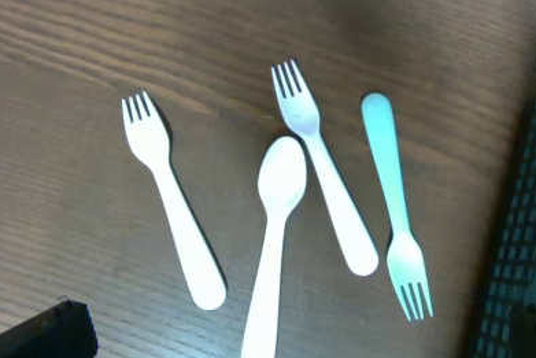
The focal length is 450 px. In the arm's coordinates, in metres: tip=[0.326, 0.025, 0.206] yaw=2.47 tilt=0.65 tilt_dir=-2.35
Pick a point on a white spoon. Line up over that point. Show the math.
White spoon: at (283, 169)
Spot straight below the gripper: (268, 277)
Offset right in the picture ≈ 0.009 m
Offset up in the picture ≈ 0.074 m
Picture right, in the arm's axes = (cos(yaw), sin(yaw)) = (cos(2.47), sin(2.47)) = (-0.783, 0.622)
Picture up, in the arm's axes = (-sin(yaw), cos(yaw)) = (-0.622, -0.783)
Move = offset right × picture right + offset up × picture up = 0.009 × (-0.783, 0.622) + 0.074 × (-0.622, -0.783) = (-0.053, -0.052) m
Target = tip + move = (0.326, 0.025) + (-0.053, -0.052) = (0.273, -0.027) m
Distance to move = √((-0.053)² + (-0.052)²) = 0.074 m
Lined up already (within 0.02 m)? 0.074 ≥ 0.02, so no
